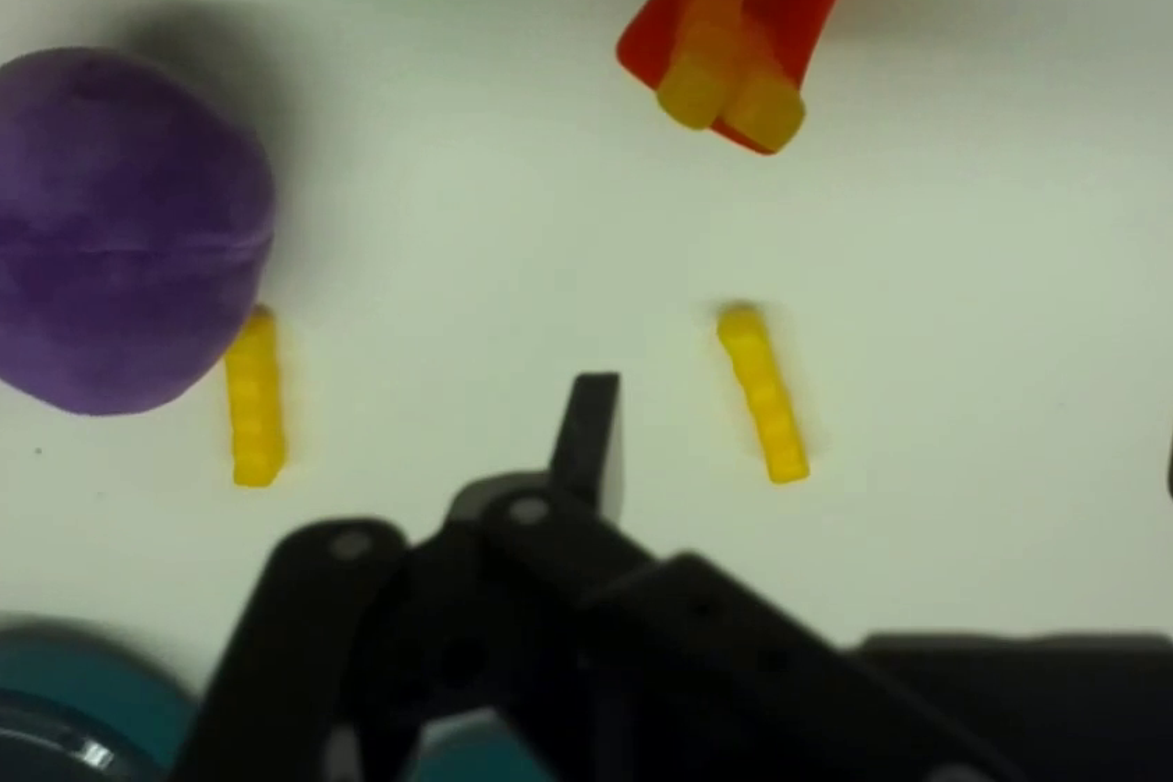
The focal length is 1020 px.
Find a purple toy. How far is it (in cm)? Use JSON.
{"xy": [102, 240], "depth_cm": 21.5}
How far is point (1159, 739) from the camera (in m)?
0.085
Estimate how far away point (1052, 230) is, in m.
0.269
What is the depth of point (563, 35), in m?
0.251
